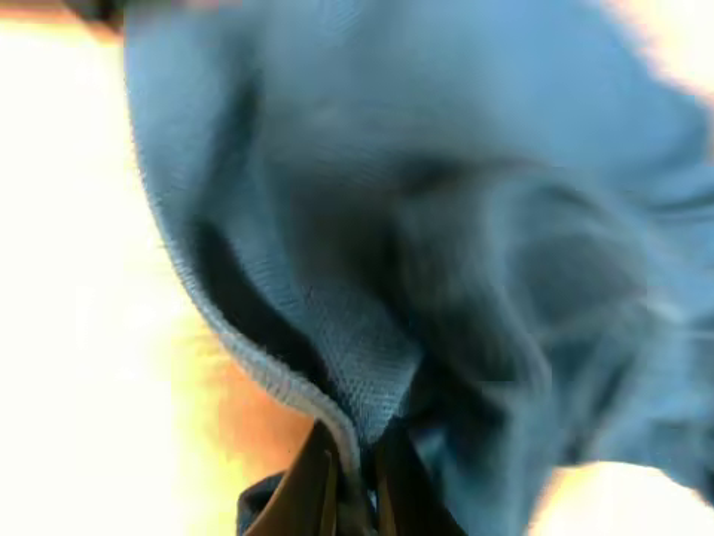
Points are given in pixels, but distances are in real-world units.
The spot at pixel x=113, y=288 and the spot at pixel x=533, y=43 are 16.6 centimeters apart.
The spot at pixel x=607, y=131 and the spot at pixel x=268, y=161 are 14.5 centimeters apart.
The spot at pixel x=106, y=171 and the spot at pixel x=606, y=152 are 19.1 centimeters apart.
